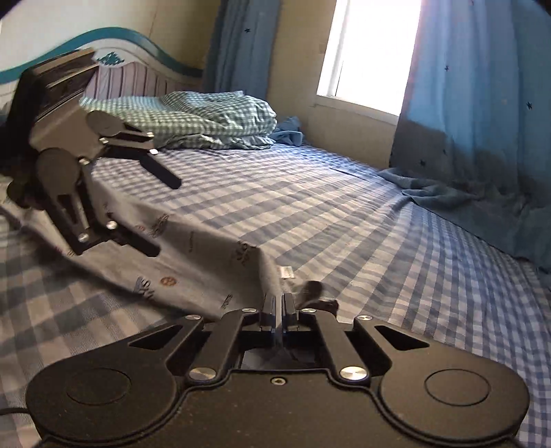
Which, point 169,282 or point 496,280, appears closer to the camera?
point 169,282

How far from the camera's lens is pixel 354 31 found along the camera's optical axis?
3.372 ft

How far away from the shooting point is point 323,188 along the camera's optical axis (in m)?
0.634

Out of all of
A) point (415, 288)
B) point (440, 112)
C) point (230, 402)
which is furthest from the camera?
point (440, 112)

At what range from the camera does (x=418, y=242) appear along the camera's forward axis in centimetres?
45.7

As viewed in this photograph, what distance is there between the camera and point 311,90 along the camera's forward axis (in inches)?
47.88

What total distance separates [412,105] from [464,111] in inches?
10.00

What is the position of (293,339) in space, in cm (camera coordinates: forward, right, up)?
(9.7, 0.6, -4.0)

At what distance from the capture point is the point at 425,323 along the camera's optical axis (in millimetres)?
253

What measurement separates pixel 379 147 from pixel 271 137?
20.41 inches

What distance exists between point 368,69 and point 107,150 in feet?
4.426

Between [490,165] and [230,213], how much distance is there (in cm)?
113.3

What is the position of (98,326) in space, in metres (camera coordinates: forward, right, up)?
(0.167, -0.150, -0.074)

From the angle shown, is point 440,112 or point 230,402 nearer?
point 230,402

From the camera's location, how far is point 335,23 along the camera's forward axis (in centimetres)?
101.1

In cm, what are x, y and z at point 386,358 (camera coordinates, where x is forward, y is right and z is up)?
(6.0, 2.9, -3.3)

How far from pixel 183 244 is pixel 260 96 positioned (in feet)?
4.455

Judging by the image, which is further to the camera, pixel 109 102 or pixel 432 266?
pixel 109 102

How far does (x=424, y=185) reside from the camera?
82.6 centimetres

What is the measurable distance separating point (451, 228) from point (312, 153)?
70.0 cm

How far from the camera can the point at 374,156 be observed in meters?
1.142

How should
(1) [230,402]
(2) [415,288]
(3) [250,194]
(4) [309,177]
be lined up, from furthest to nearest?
(4) [309,177]
(3) [250,194]
(2) [415,288]
(1) [230,402]

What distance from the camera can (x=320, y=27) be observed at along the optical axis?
3.430ft
